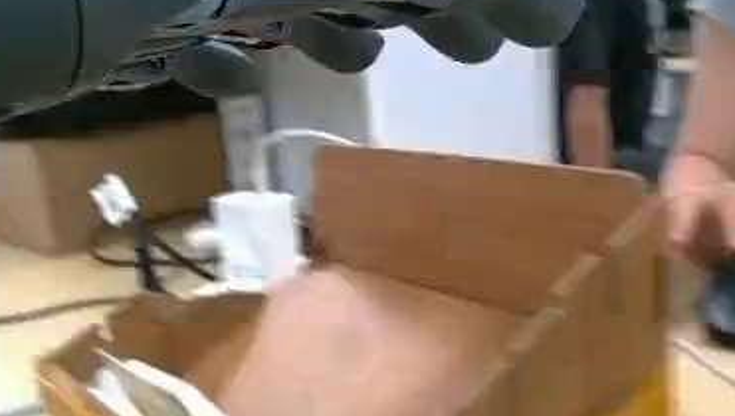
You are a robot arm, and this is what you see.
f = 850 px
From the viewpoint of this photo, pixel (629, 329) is 10.7 inches away.
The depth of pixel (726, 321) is 20.0 inches.
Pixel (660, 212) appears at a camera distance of 10.7 inches.
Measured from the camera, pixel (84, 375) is 13.9 inches away.
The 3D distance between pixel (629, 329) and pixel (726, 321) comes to 10.6 inches.
